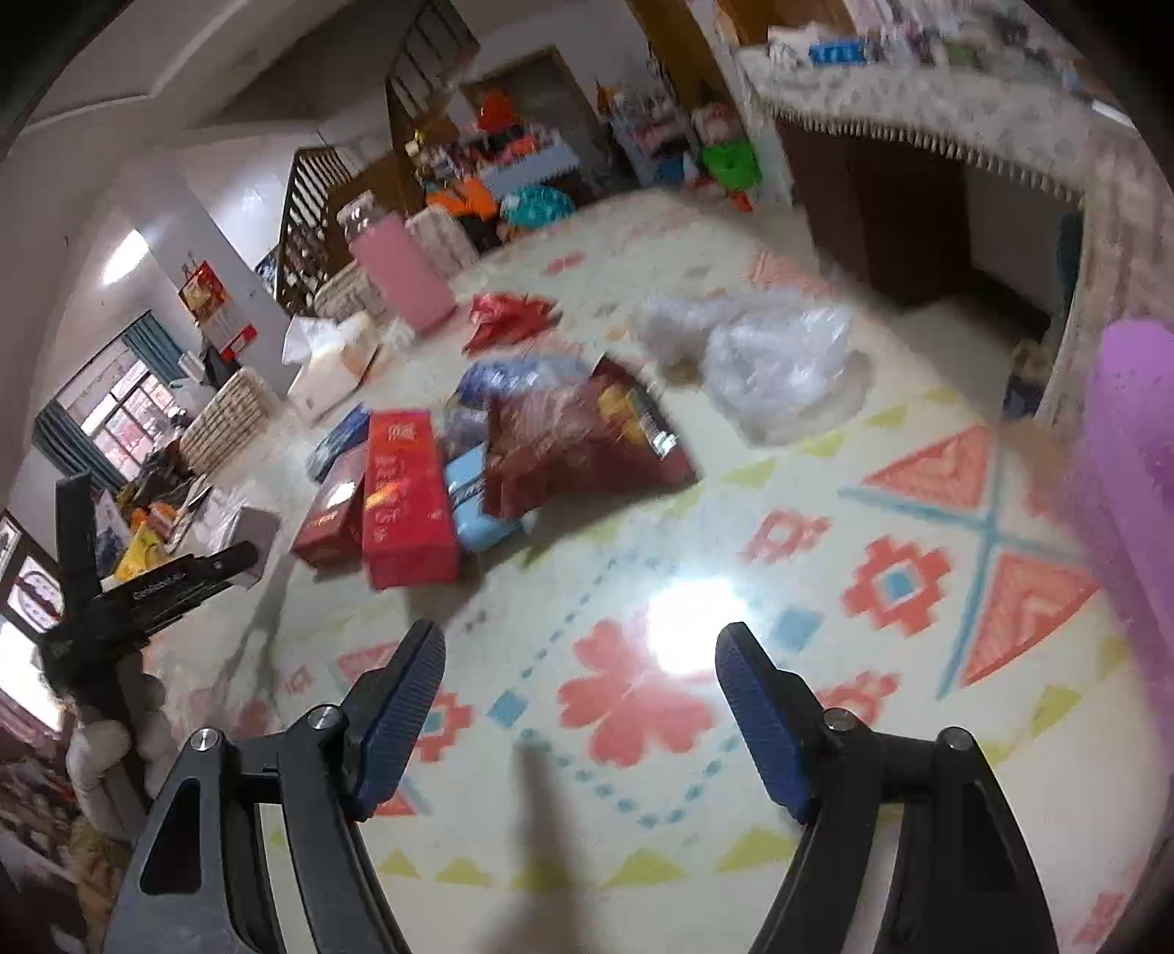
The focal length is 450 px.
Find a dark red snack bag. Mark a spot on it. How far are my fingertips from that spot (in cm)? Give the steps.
Where the fingertips would meet: pixel (582, 630), depth ≈ 12.9 cm
Dark red snack bag: pixel (601, 435), depth ≈ 16.8 cm
Ahead = object depth - fingertip depth = 16.8 - 12.9 = 3.9 cm
Right of the fingertips ≈ 0.7 cm
Down from the fingertips ≈ -6.3 cm
Straight-line distance = √(ahead² + right² + down²) = √(3.9² + 0.7² + (-6.3)²) = 7.4 cm
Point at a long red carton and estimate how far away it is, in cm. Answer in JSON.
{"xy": [409, 534], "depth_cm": 17.9}
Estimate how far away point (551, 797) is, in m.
0.118
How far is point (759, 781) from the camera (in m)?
0.096
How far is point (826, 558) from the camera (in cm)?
12.7
